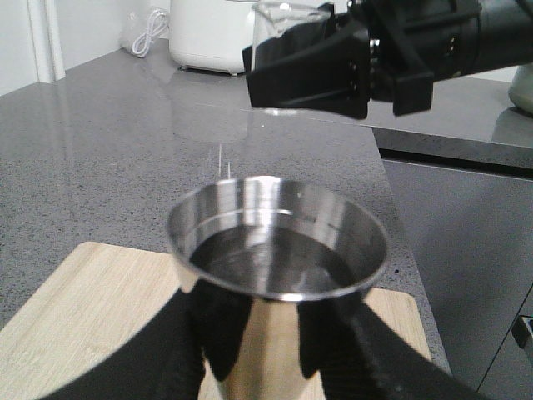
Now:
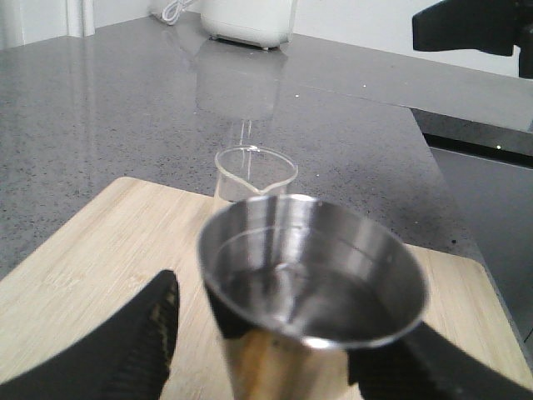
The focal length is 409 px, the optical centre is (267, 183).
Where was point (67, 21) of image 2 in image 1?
[36, 66]
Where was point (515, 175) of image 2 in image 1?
[477, 182]
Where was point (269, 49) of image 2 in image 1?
[238, 74]
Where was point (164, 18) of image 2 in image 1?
[134, 51]
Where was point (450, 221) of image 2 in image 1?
[395, 249]
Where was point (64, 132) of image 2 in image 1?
[33, 194]
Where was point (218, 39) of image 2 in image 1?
[188, 69]
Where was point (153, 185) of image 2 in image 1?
[113, 247]
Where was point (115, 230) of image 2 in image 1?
[74, 301]
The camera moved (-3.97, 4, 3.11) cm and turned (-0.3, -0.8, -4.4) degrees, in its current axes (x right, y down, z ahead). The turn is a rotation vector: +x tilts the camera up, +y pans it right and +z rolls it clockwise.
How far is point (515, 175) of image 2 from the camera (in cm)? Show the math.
Same point in image 1: (477, 182)
Lens distortion: small
Corrected for the turn = (477, 182) rotated by (0.3, 0.8, 4.4) degrees = (484, 196)
Disparity in x = 484 - 515 = -31 px
Pixels from centre = 484 - 267 = 217 px
Depth = (focal length * move right - pixels from centre * move ahead) / disparity = (409 * (-3.97) - 217 * 3.11) / (-31) = (-1623.73 - 674.87) / (-31) = -2298.6 / (-31) = 74.1 cm
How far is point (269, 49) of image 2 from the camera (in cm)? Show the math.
Same point in image 1: (238, 74)
Lens distortion: small
Corrected for the turn = (238, 74) rotated by (0.3, 0.8, 4.4) degrees = (252, 70)
Disparity in y = 70 - 49 = 21 px
Pixels from centre = 70 - 183 = -113 px
Depth = (focal length * move down - pixels from centre * move ahead) / disparity = (409 * 4 - (-113) * 3.11) / 21 = (1636 - (-351.43)) / 21 = 1987.43 / 21 = 94.6 cm
